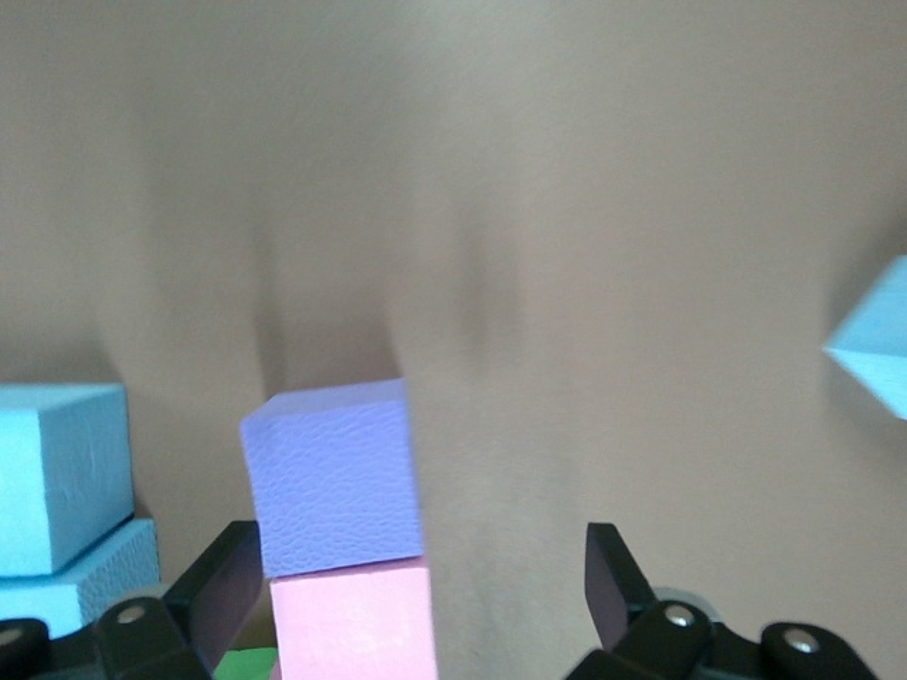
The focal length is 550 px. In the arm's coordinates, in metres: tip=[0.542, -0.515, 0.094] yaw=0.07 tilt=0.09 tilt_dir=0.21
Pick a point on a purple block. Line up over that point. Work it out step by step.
Purple block: pixel (329, 459)
Spot straight below the gripper: (421, 516)
Gap right in the picture: about -0.031 m
Gap up in the picture: about 0.022 m
Picture right, in the arm's axes = (cos(yaw), sin(yaw)) = (cos(0.07), sin(0.07)) = (0.998, 0.070)
Picture up, in the arm's axes = (-sin(yaw), cos(yaw)) = (-0.070, 0.998)
Move = gap right * picture right + gap up * picture up = -0.031 * (0.998, 0.070) + 0.022 * (-0.070, 0.998) = (-0.032, 0.020) m
Target = tip + move = (0.542, -0.515) + (-0.032, 0.020) = (0.510, -0.495) m
Length of the move = sqrt((-0.032)^2 + 0.020^2) = 0.038 m
Already lined up (within 0.02 m)? 0.038 >= 0.02, so no
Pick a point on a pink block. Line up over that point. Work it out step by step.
Pink block: pixel (357, 622)
Spot straight below the gripper: (421, 516)
Gap right in the picture: about -0.024 m
Gap up in the picture: about -0.035 m
Picture right, in the arm's axes = (cos(yaw), sin(yaw)) = (cos(0.07), sin(0.07)) = (0.998, 0.070)
Picture up, in the arm's axes = (-sin(yaw), cos(yaw)) = (-0.070, 0.998)
Move = gap right * picture right + gap up * picture up = -0.024 * (0.998, 0.070) + (-0.035) * (-0.070, 0.998) = (-0.022, -0.037) m
Target = tip + move = (0.542, -0.515) + (-0.022, -0.037) = (0.520, -0.552) m
Length of the move = sqrt((-0.022)^2 + (-0.037)^2) = 0.043 m
Already lined up (within 0.02 m)? 0.043 >= 0.02, so no
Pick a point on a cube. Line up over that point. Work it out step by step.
Cube: pixel (64, 432)
Spot straight below the gripper: (421, 516)
Gap right in the picture: about -0.133 m
Gap up in the picture: about 0.029 m
Picture right, in the arm's axes = (cos(yaw), sin(yaw)) = (cos(0.07), sin(0.07)) = (0.998, 0.070)
Picture up, in the arm's axes = (-sin(yaw), cos(yaw)) = (-0.070, 0.998)
Move = gap right * picture right + gap up * picture up = -0.133 * (0.998, 0.070) + 0.029 * (-0.070, 0.998) = (-0.135, 0.020) m
Target = tip + move = (0.542, -0.515) + (-0.135, 0.020) = (0.407, -0.495) m
Length of the move = sqrt((-0.135)^2 + 0.020^2) = 0.136 m
Already lined up (within 0.02 m)? 0.136 >= 0.02, so no
